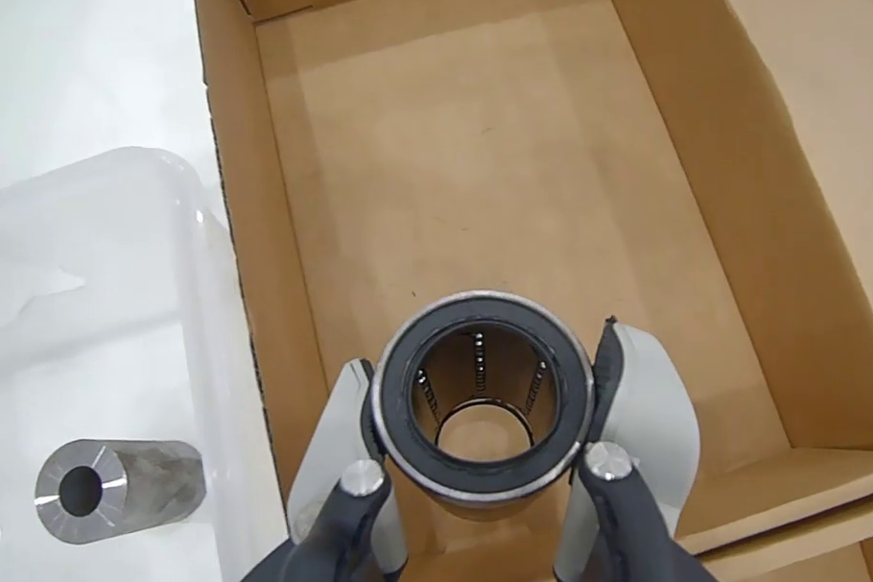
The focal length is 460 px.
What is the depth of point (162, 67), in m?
0.250
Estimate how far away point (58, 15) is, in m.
0.258
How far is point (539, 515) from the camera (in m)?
0.202
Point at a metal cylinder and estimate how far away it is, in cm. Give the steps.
Location: (97, 490)
Endpoints: (119, 441), (119, 534)
Apparent span = 534 - 441 = 93 px
Physical span ≈ 3.4 cm
Depth = focal length * physical span / apparent span = 460 * 3.4 / 93 = 16.8 cm
